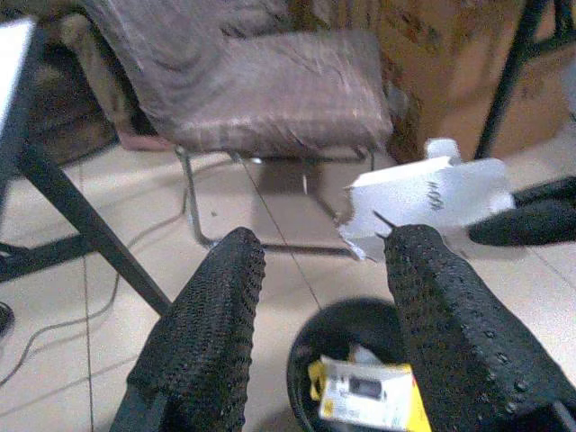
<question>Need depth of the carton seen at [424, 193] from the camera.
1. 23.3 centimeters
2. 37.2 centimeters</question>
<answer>1</answer>
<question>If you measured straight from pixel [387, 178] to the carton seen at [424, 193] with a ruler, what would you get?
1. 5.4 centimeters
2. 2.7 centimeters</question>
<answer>2</answer>
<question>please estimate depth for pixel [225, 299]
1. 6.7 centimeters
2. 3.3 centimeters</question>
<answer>1</answer>
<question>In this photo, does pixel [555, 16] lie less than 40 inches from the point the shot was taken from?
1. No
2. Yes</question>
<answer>2</answer>
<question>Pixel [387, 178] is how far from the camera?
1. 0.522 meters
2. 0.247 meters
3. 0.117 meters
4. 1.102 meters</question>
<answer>2</answer>
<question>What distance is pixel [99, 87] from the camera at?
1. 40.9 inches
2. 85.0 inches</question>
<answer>1</answer>
